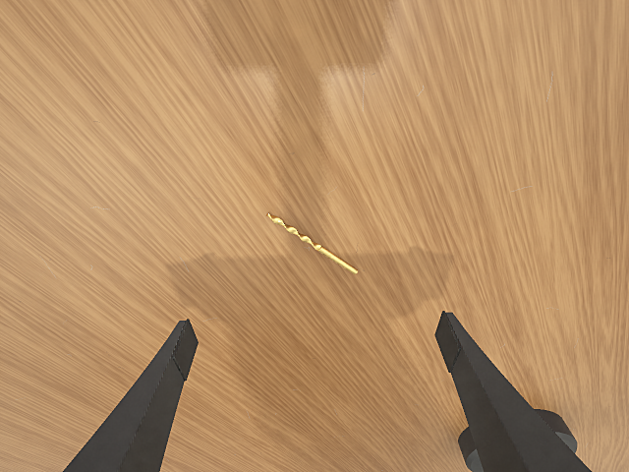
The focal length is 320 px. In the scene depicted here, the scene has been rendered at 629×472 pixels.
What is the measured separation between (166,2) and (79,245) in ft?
0.389

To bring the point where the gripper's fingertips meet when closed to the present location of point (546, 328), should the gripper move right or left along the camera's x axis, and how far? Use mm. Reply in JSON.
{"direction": "right", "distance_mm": 146}

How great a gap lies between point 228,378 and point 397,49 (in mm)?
221

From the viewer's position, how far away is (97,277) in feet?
0.555

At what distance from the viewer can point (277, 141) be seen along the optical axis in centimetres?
12.9

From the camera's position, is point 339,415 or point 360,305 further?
point 339,415

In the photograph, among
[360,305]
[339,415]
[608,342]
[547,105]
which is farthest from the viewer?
[339,415]

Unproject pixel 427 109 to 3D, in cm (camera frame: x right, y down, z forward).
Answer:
(4.4, -4.9, 12.3)

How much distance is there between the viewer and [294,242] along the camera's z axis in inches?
6.24

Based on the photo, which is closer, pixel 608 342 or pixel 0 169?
pixel 0 169

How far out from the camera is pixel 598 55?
11.4cm

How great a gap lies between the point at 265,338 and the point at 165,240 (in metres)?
0.088

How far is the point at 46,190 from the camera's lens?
140 millimetres

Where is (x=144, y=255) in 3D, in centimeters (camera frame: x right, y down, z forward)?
(-8.6, 1.0, 16.1)

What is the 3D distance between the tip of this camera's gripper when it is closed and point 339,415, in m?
0.181

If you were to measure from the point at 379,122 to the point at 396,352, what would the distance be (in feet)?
0.501

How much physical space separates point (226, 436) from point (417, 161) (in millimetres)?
276

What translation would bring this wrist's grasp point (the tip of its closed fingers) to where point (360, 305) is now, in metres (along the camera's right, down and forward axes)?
(0.026, 0.006, 0.067)

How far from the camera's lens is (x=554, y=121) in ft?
0.416

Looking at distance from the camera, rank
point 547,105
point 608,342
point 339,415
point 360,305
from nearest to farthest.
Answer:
point 547,105 < point 360,305 < point 608,342 < point 339,415

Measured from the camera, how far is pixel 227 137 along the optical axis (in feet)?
0.420

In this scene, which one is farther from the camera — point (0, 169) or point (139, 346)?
point (139, 346)

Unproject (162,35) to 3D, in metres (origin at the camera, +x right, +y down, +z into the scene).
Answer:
(-0.052, -0.068, 0.108)

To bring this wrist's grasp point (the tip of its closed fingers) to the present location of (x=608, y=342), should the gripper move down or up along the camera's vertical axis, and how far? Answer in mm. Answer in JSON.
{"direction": "down", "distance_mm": 37}

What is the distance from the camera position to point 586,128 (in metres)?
0.129

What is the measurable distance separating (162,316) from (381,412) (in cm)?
18.7

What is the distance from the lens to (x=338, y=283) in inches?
6.90
